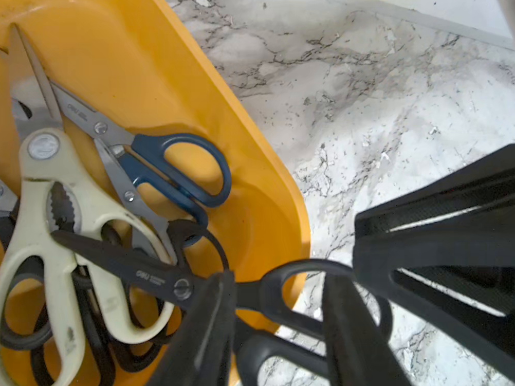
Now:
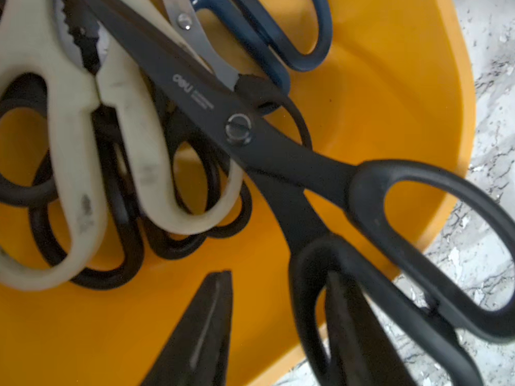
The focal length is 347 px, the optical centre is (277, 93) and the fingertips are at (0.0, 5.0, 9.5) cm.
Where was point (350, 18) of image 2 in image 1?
[238, 167]
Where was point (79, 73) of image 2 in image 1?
[64, 249]
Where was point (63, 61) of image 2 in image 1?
[54, 245]
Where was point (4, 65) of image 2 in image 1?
[17, 256]
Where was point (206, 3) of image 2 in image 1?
[142, 179]
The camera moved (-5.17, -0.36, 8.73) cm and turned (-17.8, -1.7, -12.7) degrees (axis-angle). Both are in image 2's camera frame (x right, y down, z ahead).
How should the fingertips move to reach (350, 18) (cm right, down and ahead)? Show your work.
Match in image 1: (238, 167)
Lens distortion: small
Without the rotation = (238, 167) rotated by (17.8, 1.7, 12.7) degrees = (246, 50)
Shift in x = 246 - 350 = -104 px
Pixels from centre = 246 - 277 = -31 px
Depth = (focal length * move right - pixels from centre * move ahead) / shift = (347 * (-5.17) - (-31) * 8.73) / (-104) = (-1793.99 - (-270.63)) / (-104) = -1523.36 / (-104) = 14.6 cm
Right of the camera: about 3.1 cm
Down from the camera: about -3.0 cm
From the fingertips = (right, down, depth) - fingertips = (3.1, -3.0, 14.6) - (0.0, 5.0, 9.5) = (3.1, -8.0, 5.1) cm
Between the fingers? no
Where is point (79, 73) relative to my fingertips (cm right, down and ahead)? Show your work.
Match in image 1: (64, 249)
Lens distortion: small, but non-square pixels can throw off triangulation
Estimated depth: about 10.1 cm
Right of the camera = (x - centre x) * depth / focal length = (79 - 277) * 10.1 / 347 = -5.8 cm
Down from the camera = (y - centre y) * depth / focal length = (73 - 93) * 10.1 / 347 = -0.6 cm
From the fingertips = (right, down, depth) - fingertips = (-5.8, -0.6, 10.1) - (0.0, 5.0, 9.5) = (-5.8, -5.6, 0.6) cm
Between the fingers? no
